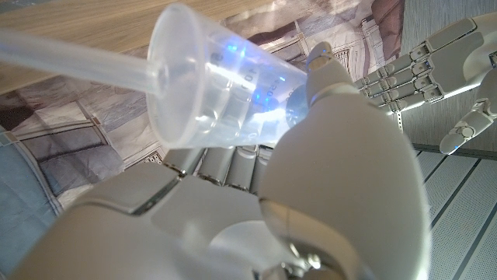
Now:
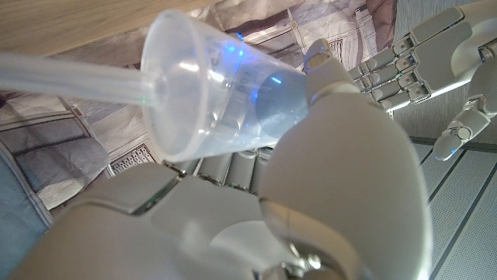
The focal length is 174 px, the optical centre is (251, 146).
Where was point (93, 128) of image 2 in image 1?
[110, 136]
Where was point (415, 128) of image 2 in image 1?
[426, 136]
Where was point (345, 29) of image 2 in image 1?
[351, 39]
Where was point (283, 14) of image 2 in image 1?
[291, 26]
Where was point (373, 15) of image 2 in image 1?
[380, 26]
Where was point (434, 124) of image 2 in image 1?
[445, 132]
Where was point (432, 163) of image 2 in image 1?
[444, 173]
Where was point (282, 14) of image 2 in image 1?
[289, 26]
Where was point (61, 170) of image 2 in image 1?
[80, 176]
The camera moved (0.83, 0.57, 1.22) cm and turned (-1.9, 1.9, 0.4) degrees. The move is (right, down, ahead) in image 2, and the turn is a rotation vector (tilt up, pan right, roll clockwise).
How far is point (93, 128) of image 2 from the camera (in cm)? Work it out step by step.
Same point in image 1: (110, 136)
Lens distortion: small
With the camera's turn undone = (110, 136) rotated by (1.9, -1.9, -0.4) degrees = (100, 131)
Shift in x = 100 - 93 = 7 px, too small to triangulate
Estimated depth: about 47.4 cm
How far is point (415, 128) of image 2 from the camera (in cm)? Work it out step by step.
Same point in image 1: (426, 136)
Lens distortion: small
With the camera's turn undone = (426, 136) rotated by (1.9, -1.9, -0.4) degrees = (415, 129)
Shift in y = 129 - 128 = 1 px, too small to triangulate
Estimated depth: about 196.3 cm
